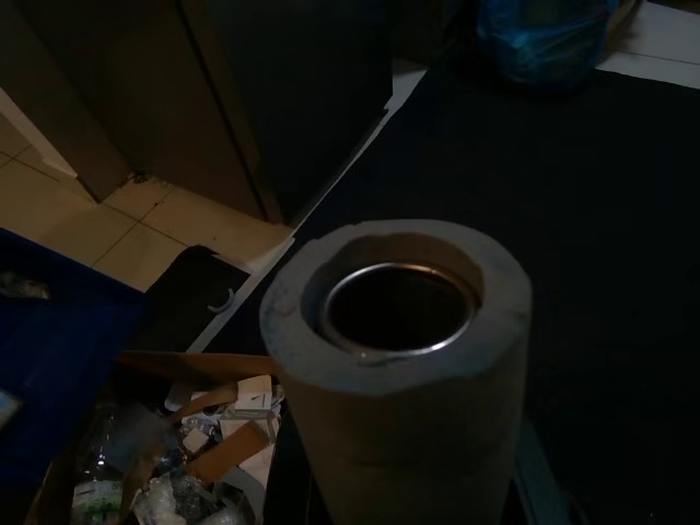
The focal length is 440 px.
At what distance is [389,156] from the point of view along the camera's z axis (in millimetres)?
1080

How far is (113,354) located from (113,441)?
139 mm

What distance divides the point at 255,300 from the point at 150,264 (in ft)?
0.93

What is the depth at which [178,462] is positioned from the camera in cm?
63.7

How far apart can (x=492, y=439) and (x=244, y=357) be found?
0.61 metres

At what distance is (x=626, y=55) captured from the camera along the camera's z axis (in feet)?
3.92

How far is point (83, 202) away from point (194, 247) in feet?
1.23

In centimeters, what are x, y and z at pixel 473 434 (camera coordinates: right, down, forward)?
(2.1, 3.0, 7.4)

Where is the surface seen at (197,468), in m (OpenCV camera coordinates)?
(-0.213, 0.295, 0.622)

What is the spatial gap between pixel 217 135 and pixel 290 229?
0.863ft

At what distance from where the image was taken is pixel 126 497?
1.969 feet

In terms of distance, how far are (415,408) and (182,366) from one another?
694 mm

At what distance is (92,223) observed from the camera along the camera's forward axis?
3.575 feet

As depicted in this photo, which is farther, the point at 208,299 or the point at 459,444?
the point at 208,299

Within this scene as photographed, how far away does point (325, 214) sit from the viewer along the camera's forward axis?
1.00 m

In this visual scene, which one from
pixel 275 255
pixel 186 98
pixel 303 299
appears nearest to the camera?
pixel 303 299

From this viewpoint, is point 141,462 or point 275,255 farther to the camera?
point 275,255

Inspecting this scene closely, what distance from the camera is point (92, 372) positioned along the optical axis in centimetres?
57.2

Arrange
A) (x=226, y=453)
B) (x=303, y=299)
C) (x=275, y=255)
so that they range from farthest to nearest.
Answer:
(x=275, y=255) > (x=226, y=453) > (x=303, y=299)

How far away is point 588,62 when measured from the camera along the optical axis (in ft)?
3.52

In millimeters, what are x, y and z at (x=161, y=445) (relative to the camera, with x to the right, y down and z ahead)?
(-271, 271, 640)

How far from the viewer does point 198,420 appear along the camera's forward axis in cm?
67.1
